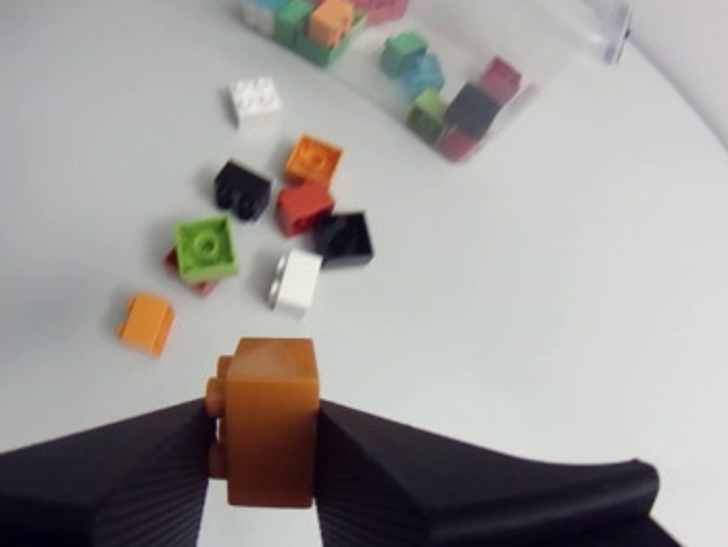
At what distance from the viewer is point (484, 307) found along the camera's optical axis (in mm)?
332

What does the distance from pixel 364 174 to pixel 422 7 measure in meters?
0.131

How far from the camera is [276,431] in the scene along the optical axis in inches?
3.49

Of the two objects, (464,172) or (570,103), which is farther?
(570,103)

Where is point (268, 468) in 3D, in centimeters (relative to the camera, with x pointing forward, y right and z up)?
(9.0, -1.8, -4.0)

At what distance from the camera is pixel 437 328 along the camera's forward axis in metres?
0.318

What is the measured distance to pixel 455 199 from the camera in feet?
1.169

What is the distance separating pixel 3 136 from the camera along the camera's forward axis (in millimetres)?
282

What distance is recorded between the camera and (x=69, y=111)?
0.302m

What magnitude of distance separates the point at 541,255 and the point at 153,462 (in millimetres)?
352

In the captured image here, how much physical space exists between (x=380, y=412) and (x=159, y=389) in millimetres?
137

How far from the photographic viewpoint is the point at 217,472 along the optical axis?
3.57 inches

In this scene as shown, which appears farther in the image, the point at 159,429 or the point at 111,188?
the point at 111,188

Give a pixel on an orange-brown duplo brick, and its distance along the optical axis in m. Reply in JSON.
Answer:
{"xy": [270, 401], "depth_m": 0.087}

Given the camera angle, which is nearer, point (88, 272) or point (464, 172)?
point (88, 272)

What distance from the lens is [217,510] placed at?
246mm

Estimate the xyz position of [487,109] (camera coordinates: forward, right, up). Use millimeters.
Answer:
(296, 85, 107)

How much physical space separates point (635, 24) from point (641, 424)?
20.68 inches
